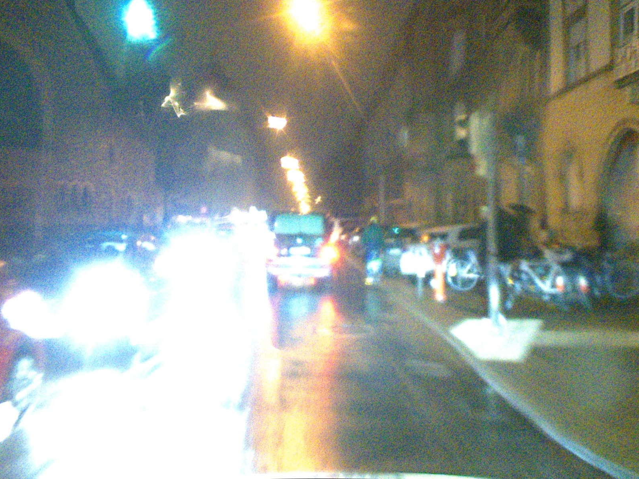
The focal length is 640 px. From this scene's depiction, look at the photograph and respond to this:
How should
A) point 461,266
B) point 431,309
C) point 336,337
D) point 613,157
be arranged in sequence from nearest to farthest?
point 336,337, point 431,309, point 461,266, point 613,157

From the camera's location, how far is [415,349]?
770cm

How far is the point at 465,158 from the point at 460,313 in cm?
2588

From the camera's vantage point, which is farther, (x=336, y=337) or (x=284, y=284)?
(x=284, y=284)

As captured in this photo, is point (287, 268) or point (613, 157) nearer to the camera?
point (287, 268)

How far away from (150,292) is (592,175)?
15364mm

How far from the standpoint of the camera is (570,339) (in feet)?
26.4

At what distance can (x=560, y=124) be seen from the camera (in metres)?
21.8

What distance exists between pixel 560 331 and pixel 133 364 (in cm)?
541

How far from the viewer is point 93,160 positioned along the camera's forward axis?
46.5m

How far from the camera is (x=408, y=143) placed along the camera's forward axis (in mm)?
56948

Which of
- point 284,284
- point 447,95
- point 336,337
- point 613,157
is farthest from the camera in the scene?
point 447,95

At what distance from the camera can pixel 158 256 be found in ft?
29.6

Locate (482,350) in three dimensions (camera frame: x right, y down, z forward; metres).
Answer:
(1.98, 1.29, 7.84)

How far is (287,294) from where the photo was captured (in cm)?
1651

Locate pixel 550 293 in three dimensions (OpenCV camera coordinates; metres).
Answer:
(4.16, 0.93, 11.62)

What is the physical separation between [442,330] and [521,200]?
15423 millimetres

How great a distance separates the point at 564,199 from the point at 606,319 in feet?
44.0

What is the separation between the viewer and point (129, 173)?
167 feet

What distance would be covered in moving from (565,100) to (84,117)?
34.8 meters

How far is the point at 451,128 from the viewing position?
115 feet

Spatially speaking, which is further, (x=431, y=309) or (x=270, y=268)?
(x=270, y=268)

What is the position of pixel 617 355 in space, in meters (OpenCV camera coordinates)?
(3.26, 1.21, 7.05)
